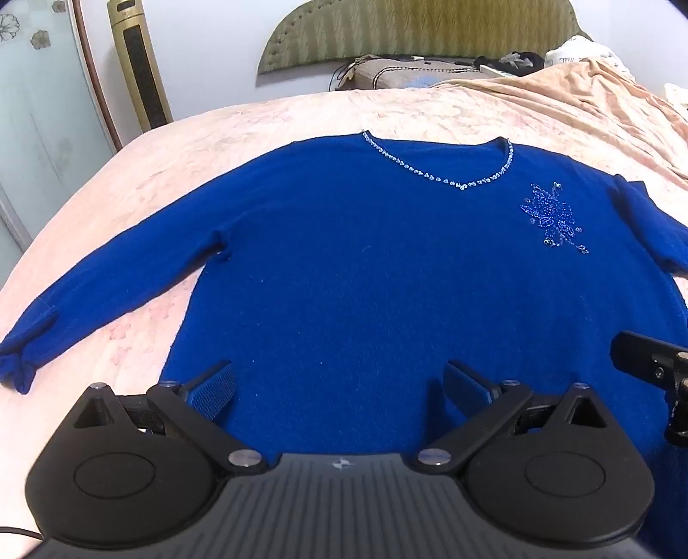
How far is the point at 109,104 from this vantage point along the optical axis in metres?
0.981

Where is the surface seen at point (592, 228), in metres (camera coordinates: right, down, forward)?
(0.235, -0.053, 0.231)

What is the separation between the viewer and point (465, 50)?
3.706ft

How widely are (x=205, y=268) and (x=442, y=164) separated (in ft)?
0.844

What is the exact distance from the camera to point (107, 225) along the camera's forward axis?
316 mm

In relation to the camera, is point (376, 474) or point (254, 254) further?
point (254, 254)

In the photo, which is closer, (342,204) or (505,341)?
(505,341)

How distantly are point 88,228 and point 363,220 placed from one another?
1.168ft

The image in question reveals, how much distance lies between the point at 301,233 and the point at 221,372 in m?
0.152

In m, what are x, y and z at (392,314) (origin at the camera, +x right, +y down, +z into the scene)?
(0.030, 0.017, 0.190)

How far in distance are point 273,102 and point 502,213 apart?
52.6cm

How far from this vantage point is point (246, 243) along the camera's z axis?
0.815 ft

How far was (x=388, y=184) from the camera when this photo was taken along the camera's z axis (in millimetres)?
293

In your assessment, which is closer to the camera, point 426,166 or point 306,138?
point 426,166

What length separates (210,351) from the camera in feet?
0.594

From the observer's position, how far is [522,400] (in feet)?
0.261

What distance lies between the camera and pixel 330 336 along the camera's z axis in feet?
0.599
